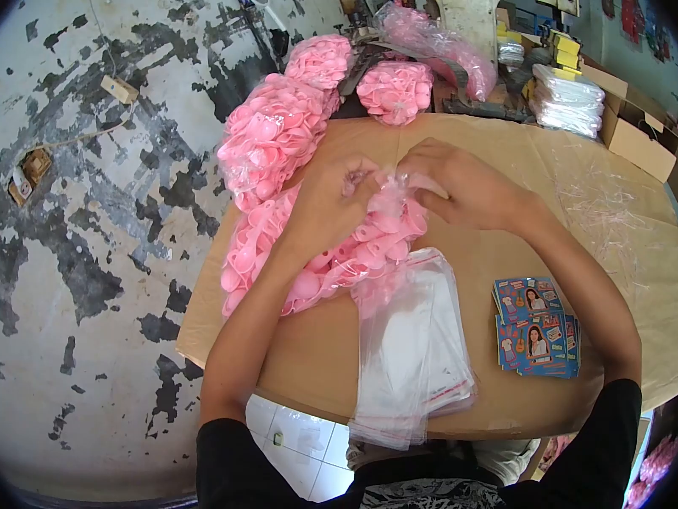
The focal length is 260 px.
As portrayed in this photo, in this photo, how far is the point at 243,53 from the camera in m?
1.004

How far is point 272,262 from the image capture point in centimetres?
25.0

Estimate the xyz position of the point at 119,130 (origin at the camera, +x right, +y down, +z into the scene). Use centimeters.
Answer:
(-73.8, -41.7, 56.4)

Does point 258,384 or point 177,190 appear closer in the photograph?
point 258,384

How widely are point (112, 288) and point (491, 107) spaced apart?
48.57 inches

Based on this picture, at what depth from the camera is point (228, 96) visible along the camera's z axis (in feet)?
3.255

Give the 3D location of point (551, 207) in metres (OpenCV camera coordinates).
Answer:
(0.346, -0.073, 0.313)

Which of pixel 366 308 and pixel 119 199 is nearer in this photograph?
pixel 366 308

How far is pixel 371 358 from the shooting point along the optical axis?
285 millimetres

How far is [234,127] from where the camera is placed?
0.413 metres

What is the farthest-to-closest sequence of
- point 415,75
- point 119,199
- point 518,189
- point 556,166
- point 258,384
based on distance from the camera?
point 119,199 > point 415,75 > point 556,166 > point 258,384 > point 518,189

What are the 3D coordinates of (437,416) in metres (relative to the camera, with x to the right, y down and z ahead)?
(0.106, 0.173, 0.224)

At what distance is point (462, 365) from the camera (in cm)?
23.7

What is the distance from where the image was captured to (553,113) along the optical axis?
0.393 meters

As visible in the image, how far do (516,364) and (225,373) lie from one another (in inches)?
13.22

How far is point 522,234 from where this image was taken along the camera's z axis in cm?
20.3

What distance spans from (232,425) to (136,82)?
1067mm

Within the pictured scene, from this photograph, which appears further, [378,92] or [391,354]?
[378,92]

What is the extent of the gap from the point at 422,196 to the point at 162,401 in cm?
123.0

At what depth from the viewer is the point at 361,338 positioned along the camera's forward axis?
0.998 feet

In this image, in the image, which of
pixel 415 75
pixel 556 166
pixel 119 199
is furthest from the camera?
pixel 119 199

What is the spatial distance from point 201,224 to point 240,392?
2.954ft

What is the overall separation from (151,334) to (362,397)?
0.911 metres
